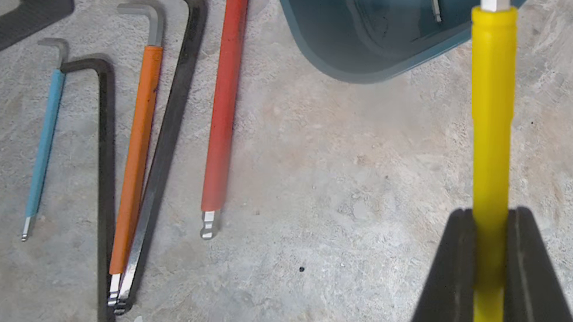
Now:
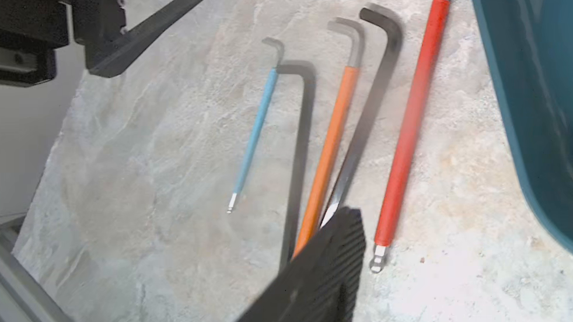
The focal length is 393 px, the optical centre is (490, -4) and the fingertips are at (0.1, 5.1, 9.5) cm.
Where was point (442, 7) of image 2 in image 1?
out of view
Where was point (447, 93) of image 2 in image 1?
[261, 48]
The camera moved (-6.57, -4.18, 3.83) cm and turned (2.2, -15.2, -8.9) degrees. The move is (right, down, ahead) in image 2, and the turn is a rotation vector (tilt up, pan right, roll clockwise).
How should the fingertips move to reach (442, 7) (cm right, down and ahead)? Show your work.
In image 1: out of view, so can't triangulate
Depth ≈ 32.0 cm
Right of the camera = (x − centre x) × depth / focal length = (442 − 490) × 32.0 / 393 = -3.9 cm
Down from the camera = (y − centre y) × depth / focal length = (7 − (-4)) × 32.0 / 393 = 0.9 cm
From the fingertips = (right, down, depth) − fingertips = (-3.9, 0.9, 32.0) − (0.1, 5.1, 9.5) = (-4.0, -4.2, 22.5) cm
Is that point where the fingertips would close? no
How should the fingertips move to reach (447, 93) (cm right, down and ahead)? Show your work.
In image 1: (261, 48)
Lens distortion: small
Corrected for the turn = (261, 48) rotated by (-2.2, 15.2, 8.9) degrees = (378, 32)
Parallax in x = 378 − 447 = -69 px
Pixels from centre = 378 − 490 = -112 px
Depth = (focal length × move right − pixels from centre × move ahead) / parallax = (393 × (-6.57) − (-112) × 3.83) / (-69) = (-2582.01 − (-428.96)) / (-69) = -2153.05 / (-69) = 31.2 cm
Right of the camera ≈ -3.4 cm
Down from the camera ≈ 7.1 cm
From the fingertips = (right, down, depth) − fingertips = (-3.4, 7.1, 31.2) − (0.1, 5.1, 9.5) = (-3.5, 2.0, 21.7) cm
Is that point where the fingertips would close? no
